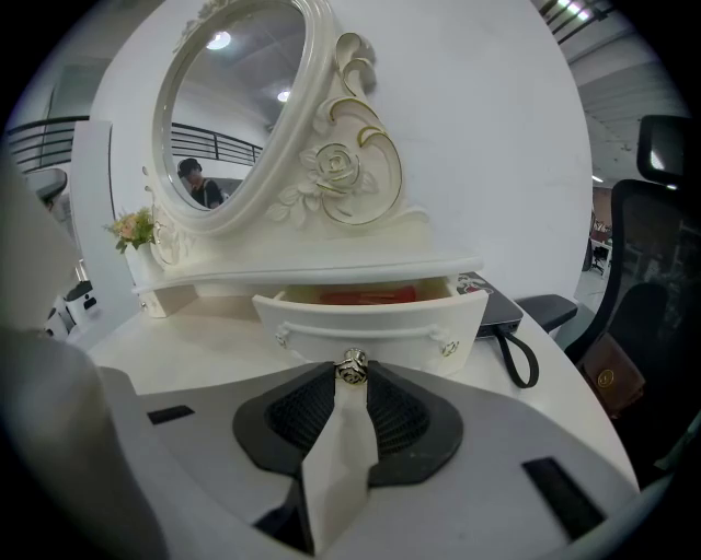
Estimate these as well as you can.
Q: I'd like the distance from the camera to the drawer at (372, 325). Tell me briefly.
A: 104 millimetres or so.
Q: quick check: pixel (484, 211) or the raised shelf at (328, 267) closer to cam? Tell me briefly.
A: The raised shelf at (328, 267), I think.
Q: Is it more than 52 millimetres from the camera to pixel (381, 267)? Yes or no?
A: yes
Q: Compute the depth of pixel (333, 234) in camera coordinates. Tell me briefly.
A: 240 millimetres, roughly.
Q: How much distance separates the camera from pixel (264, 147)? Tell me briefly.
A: About 182 millimetres from the camera.
